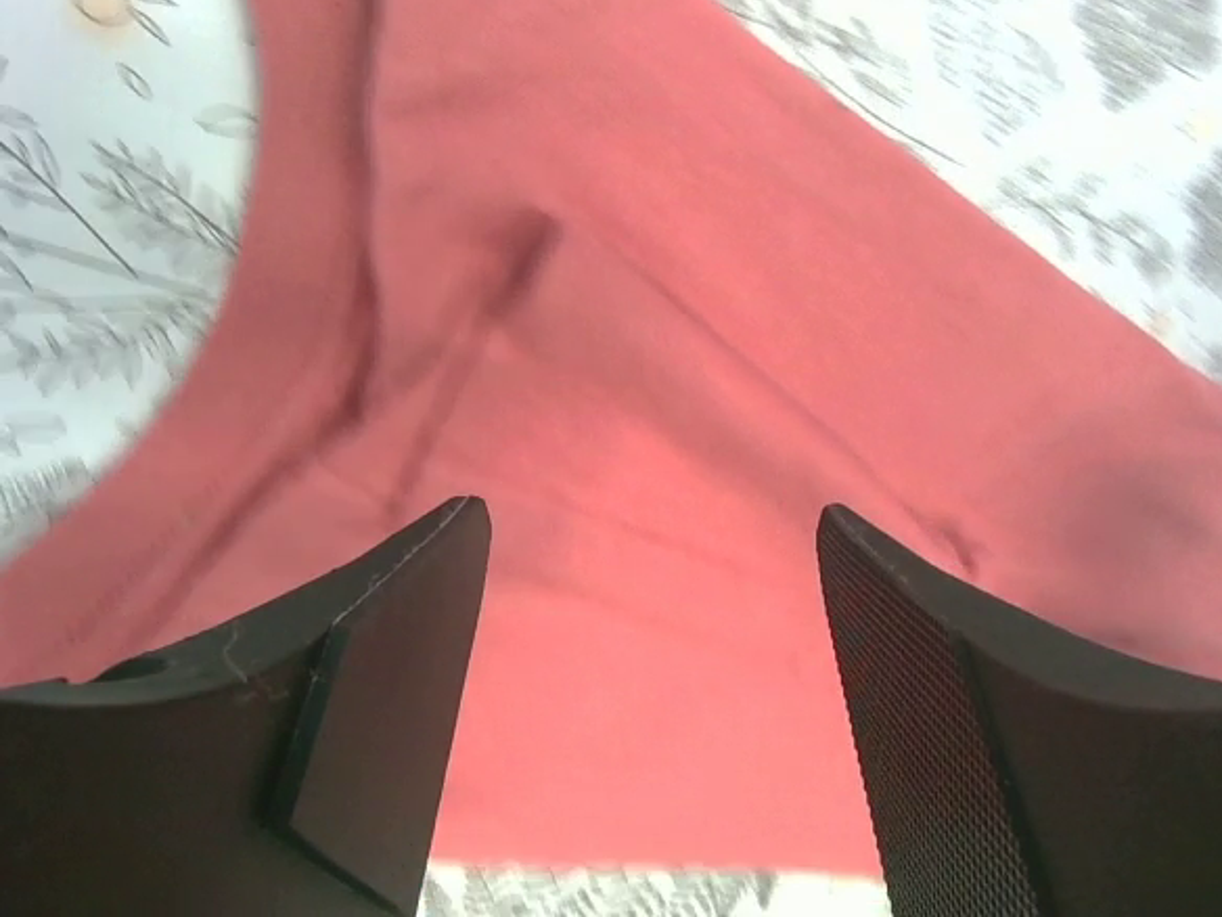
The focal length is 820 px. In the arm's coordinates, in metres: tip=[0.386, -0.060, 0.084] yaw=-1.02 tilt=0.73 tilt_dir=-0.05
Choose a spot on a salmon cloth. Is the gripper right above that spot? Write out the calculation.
Salmon cloth: at (582, 269)
Where the gripper would land: (518, 414)
Error right in the image: about 0.019 m
Error up in the image: about 0.037 m
Image right, in the arm's axes = (cos(yaw), sin(yaw)) = (cos(-1.02), sin(-1.02)) = (0.523, -0.852)
Image up, in the arm's axes = (-sin(yaw), cos(yaw)) = (0.852, 0.523)
Move = error right * image right + error up * image up = 0.019 * (0.523, -0.852) + 0.037 * (0.852, 0.523) = (0.041, 0.003) m
New position = tip + move = (0.386, -0.060) + (0.041, 0.003) = (0.427, -0.057) m
Distance to move = sqrt(0.041^2 + 0.003^2) = 0.041 m
Lined up (within 0.02 m)? 0.041 >= 0.02, so no
